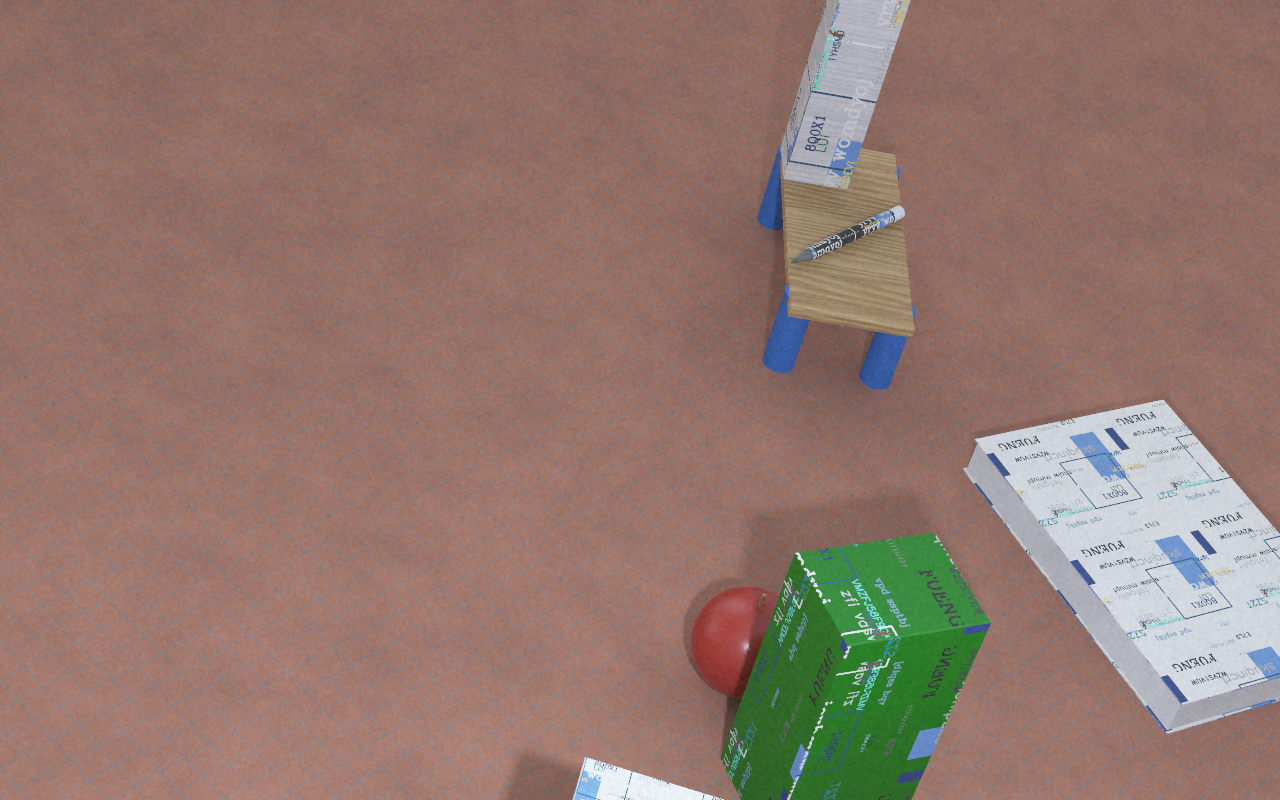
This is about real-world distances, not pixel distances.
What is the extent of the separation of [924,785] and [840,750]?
4.71 inches

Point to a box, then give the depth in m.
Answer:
[855, 673], 1.191 m

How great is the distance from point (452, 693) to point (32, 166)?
0.500 meters

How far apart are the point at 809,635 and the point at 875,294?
40.2cm

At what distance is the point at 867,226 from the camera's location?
1.596m

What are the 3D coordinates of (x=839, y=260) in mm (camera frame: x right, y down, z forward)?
(131, -91, 1576)

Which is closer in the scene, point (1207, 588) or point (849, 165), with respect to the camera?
point (1207, 588)

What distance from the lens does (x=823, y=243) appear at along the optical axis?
1.571 metres

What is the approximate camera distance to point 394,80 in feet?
5.669

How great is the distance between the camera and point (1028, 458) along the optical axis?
1.522 metres

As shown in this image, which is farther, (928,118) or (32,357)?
(928,118)

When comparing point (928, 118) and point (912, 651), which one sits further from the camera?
point (928, 118)

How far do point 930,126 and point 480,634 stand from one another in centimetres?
66.6

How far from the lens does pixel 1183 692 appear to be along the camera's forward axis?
1.395 m

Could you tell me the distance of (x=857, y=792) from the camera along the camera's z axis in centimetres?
127.1

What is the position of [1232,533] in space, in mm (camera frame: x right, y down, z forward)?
(372, 84, 1510)

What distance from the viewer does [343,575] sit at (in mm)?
1361

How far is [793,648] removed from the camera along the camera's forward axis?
4.018ft
